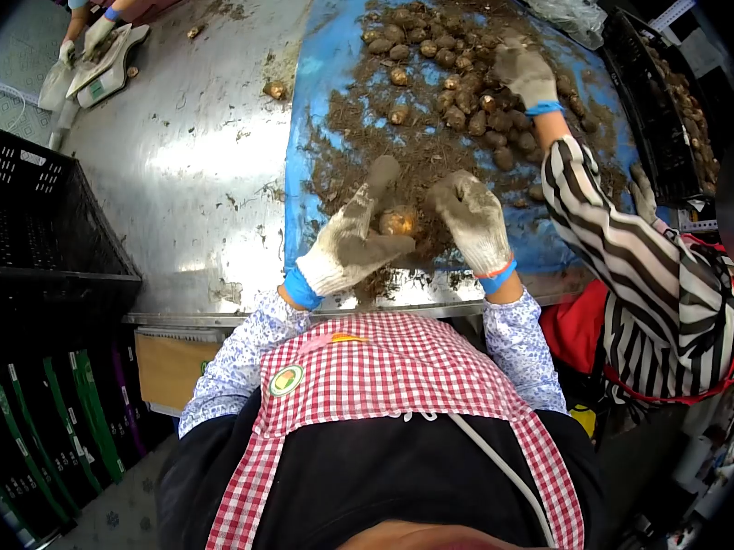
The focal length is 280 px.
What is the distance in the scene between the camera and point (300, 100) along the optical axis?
0.489 m

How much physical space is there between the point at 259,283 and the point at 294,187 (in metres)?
0.188

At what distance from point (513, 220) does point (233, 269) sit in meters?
0.547

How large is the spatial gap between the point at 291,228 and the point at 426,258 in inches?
9.62

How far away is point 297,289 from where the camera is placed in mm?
306

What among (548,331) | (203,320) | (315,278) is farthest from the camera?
(548,331)

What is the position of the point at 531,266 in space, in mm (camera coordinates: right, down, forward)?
(327, -16, 493)

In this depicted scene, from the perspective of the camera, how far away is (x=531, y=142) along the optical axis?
1.471 ft

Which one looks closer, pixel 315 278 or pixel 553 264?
pixel 315 278

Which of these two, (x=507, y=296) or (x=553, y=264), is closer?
(x=507, y=296)

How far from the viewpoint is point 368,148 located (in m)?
0.483

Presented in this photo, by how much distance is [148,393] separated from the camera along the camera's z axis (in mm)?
713

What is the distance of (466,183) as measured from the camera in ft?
0.925

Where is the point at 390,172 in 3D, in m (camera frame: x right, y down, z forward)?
(0.026, -0.108, 0.284)

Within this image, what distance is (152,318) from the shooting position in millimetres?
476

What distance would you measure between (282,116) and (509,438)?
2.029ft

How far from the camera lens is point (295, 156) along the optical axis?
48.9 centimetres

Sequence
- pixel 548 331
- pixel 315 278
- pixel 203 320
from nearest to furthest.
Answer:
pixel 315 278 < pixel 203 320 < pixel 548 331

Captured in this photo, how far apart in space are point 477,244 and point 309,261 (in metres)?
0.181

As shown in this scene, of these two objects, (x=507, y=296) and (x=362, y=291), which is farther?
(x=362, y=291)

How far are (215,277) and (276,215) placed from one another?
0.175 m

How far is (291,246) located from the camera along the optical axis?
0.495m

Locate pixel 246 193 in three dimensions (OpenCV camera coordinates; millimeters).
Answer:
(-232, -157, 494)
